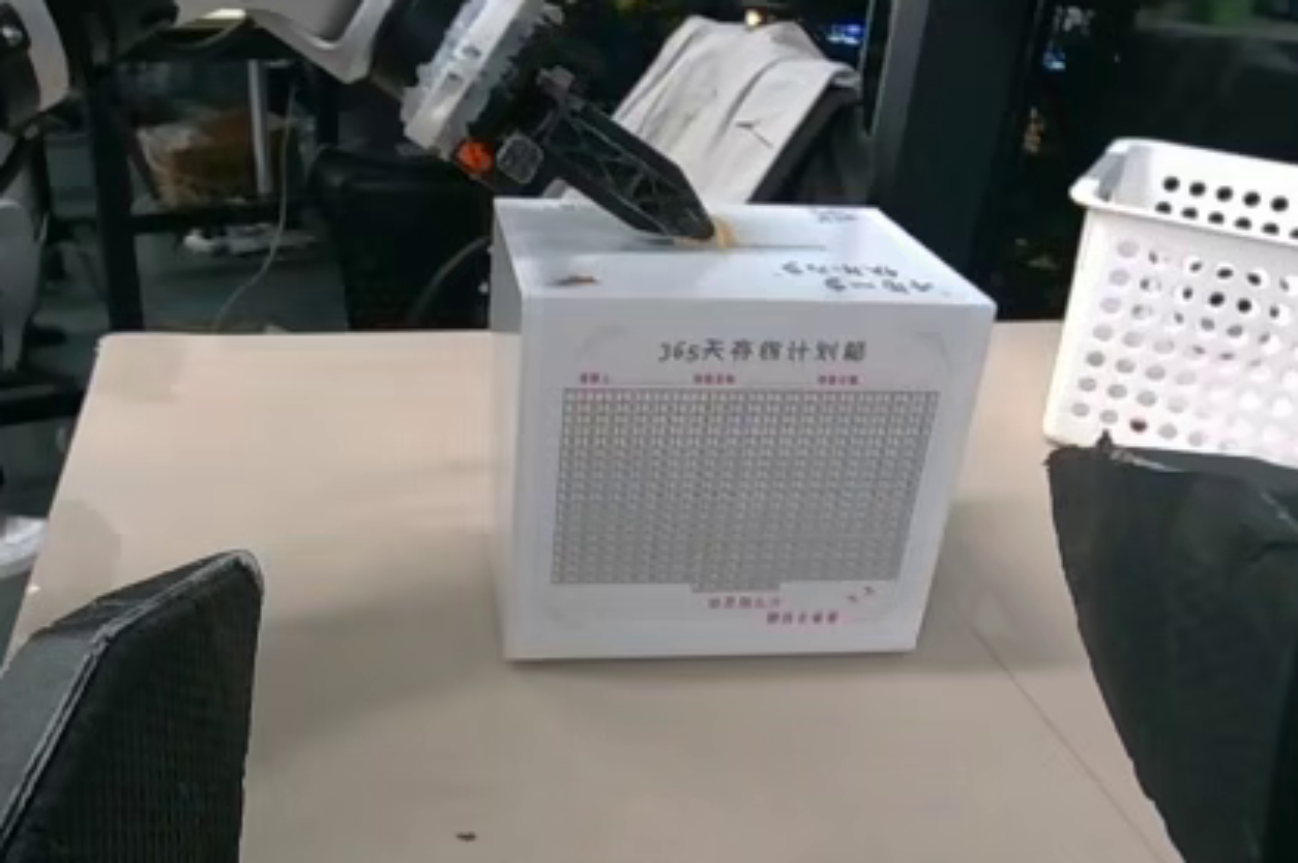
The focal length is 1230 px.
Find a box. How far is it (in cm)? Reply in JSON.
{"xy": [734, 423], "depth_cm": 41.8}
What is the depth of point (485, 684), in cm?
45.2
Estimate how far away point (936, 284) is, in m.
0.416
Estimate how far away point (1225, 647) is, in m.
0.075
